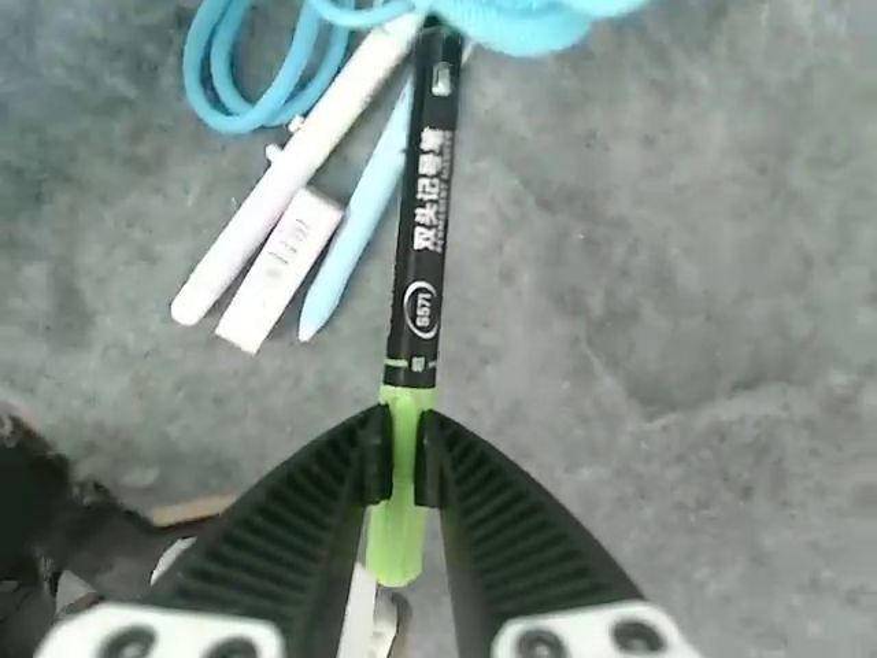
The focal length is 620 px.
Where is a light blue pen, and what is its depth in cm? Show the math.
Location: (381, 172)
Edges: (348, 207), (379, 221)
Apparent size = sqrt((379 - 348)**2 + (221 - 207)**2) = 34 px
Real size ~ 1.1 cm
Distance = focal length * real size / apparent size = 620 * 1.1 / 34 = 20.1 cm
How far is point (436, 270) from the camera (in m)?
0.137
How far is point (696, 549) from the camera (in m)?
0.264
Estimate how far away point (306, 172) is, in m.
0.200
